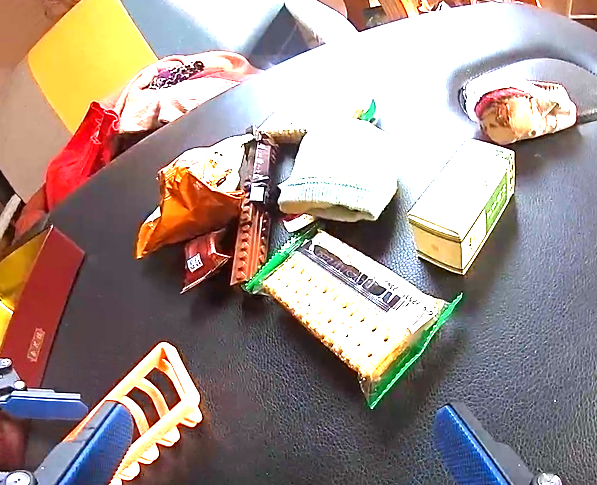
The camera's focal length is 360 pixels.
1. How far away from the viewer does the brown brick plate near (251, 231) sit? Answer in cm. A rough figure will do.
24cm
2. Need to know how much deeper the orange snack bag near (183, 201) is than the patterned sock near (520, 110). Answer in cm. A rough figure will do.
7cm
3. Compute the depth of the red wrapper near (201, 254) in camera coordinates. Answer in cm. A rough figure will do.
24cm
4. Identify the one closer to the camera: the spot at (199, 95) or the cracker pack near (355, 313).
the cracker pack near (355, 313)
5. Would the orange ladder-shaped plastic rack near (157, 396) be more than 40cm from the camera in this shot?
nope
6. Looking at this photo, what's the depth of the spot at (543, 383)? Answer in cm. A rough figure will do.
13cm
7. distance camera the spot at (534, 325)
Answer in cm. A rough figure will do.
14cm
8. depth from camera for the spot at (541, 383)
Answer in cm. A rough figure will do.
13cm
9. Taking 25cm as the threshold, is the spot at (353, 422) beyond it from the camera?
nope
